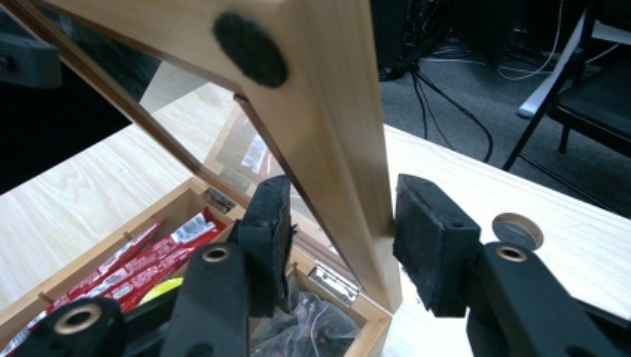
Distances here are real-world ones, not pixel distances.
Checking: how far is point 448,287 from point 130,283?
9.9 inches
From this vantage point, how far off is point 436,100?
63.3 inches
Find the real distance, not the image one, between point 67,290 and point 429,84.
69.0 inches
